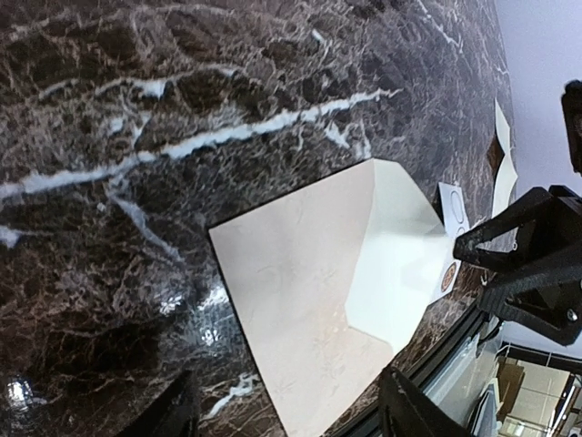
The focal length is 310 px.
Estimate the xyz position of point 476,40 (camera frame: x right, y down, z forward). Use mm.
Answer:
(288, -266, 349)

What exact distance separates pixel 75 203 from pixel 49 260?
0.068 feet

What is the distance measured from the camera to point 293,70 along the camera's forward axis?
5.41 inches

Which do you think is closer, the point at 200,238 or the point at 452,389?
the point at 200,238

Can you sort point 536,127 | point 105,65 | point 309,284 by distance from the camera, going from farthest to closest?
point 536,127 > point 309,284 > point 105,65

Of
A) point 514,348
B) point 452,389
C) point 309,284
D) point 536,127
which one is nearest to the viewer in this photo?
point 309,284

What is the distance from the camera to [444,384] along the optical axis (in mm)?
333

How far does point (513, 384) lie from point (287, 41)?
7.133 m

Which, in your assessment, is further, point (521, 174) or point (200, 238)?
point (521, 174)

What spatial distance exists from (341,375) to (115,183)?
6.74 inches

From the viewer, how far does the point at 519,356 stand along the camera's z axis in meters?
0.617

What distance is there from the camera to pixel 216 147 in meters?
0.117

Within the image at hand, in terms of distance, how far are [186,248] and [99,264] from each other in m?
0.033

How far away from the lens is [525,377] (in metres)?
4.364

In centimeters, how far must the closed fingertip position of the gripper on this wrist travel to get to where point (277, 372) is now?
5.9

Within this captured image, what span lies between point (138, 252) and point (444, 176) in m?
0.258

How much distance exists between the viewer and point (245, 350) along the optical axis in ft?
0.439

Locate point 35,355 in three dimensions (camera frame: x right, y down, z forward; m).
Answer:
(-0.085, 0.047, 0.077)

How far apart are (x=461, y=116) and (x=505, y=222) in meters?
0.178

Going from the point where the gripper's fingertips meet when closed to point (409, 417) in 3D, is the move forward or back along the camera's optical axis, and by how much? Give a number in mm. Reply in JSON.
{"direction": "back", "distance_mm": 27}

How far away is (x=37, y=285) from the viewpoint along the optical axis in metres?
0.078

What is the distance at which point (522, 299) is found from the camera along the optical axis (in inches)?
5.37

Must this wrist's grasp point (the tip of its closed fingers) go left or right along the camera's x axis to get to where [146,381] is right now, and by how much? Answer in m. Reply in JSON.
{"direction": "left", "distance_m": 0.056}

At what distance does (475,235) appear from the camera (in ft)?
0.546

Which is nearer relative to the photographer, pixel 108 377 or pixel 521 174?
pixel 108 377

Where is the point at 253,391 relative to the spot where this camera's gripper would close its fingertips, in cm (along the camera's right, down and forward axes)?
(-1.7, 3.1, 4.6)

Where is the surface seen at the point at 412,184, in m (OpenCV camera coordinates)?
(0.095, -0.026, 0.216)
